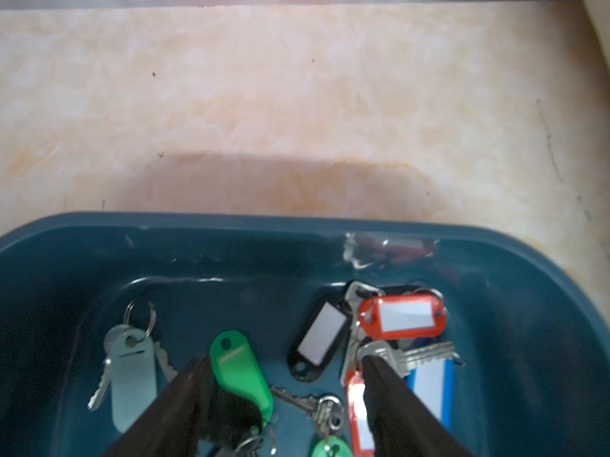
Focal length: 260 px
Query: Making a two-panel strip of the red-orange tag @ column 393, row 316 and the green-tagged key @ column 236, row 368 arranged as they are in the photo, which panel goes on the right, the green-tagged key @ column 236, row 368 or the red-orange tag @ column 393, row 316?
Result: the red-orange tag
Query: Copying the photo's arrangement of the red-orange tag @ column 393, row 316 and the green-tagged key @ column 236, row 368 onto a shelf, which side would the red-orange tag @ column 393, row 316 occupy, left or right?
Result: right
